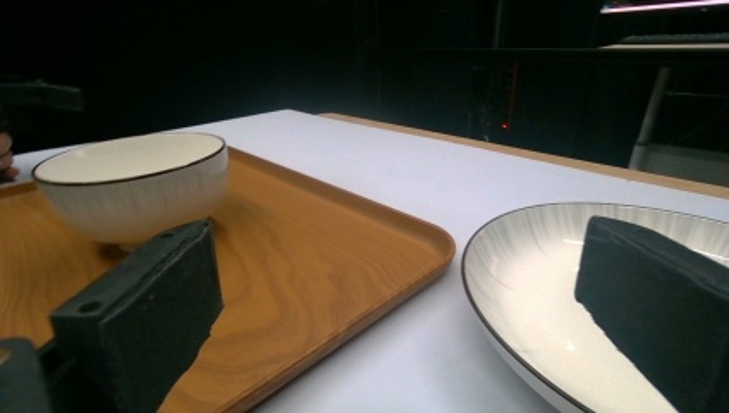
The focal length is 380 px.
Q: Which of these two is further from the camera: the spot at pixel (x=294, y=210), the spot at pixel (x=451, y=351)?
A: The spot at pixel (x=294, y=210).
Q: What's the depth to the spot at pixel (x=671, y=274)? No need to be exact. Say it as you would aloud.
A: Sixty-seven millimetres.
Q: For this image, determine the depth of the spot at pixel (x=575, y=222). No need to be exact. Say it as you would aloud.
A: Two hundred thirty-five millimetres.
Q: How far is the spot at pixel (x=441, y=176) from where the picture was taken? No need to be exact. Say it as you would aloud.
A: Three hundred eighty-five millimetres.
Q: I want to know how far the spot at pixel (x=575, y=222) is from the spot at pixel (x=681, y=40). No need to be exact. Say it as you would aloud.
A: One thousand three hundred forty-five millimetres.
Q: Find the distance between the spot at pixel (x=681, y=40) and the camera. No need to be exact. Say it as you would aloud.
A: One thousand one hundred forty-four millimetres.
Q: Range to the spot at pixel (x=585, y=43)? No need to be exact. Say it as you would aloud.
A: One thousand three hundred seventy-three millimetres.
